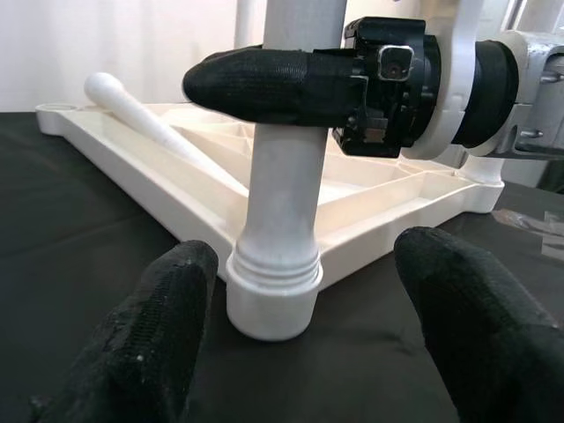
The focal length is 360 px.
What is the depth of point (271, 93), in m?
0.138
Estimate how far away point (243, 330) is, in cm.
21.1
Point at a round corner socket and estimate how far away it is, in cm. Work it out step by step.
Pixel: (48, 115)
Opposite edges: (56, 103), (56, 135)
Span in the image = 135 - 103 = 32 px
Physical span ~ 4.4 cm
Distance = focal length * physical span / span in the image = 360 * 4.4 / 32 = 49.5 cm
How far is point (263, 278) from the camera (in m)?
0.194
